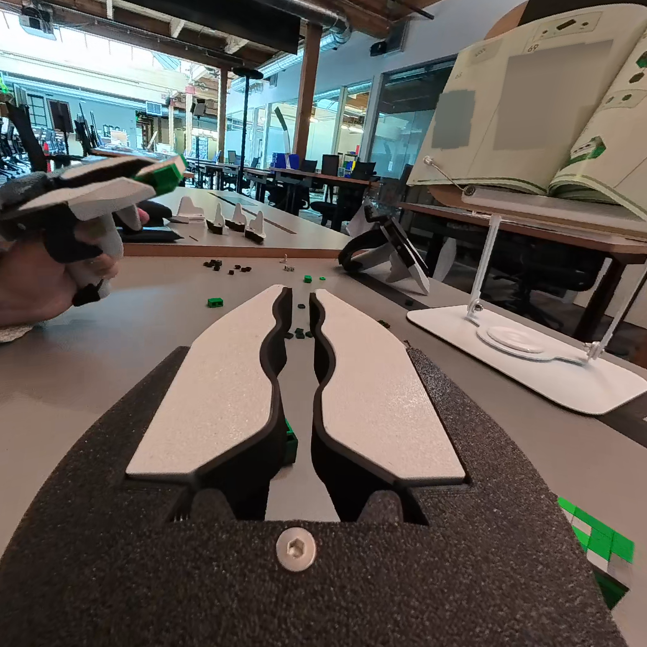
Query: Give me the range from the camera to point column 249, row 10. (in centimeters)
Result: Around 425.2cm.
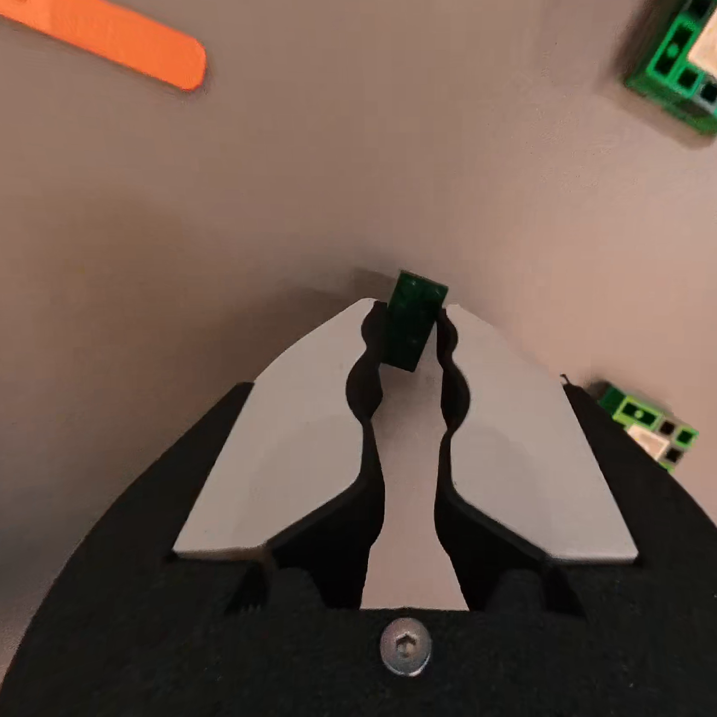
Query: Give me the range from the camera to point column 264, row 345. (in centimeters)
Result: Around 17.9cm.
